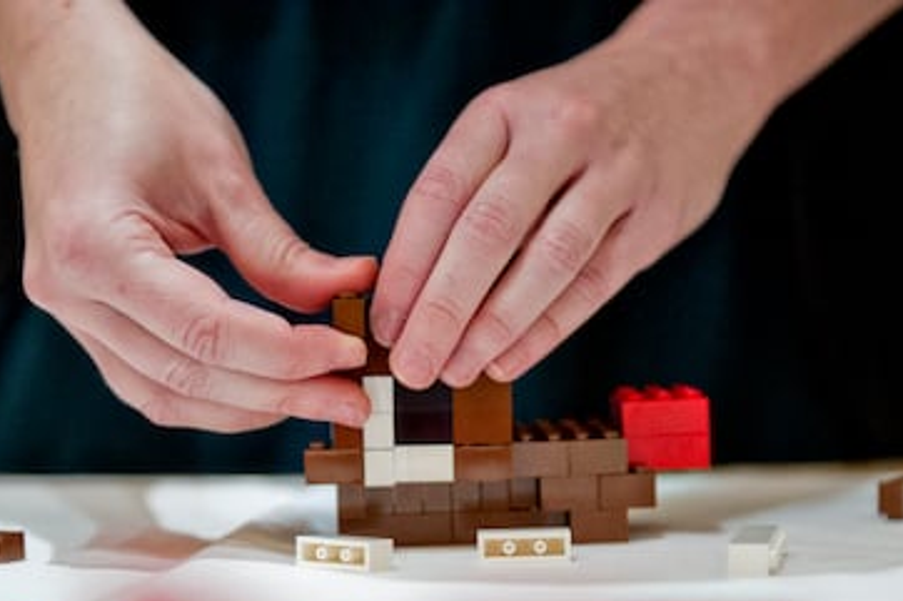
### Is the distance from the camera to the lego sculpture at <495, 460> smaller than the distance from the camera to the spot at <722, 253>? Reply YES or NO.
YES

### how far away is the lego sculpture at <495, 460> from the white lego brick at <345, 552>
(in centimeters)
5.8 cm

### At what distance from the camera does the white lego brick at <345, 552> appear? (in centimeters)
60.9 cm

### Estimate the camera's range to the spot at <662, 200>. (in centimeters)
67.5 cm

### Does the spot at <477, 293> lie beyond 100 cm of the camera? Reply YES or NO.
NO

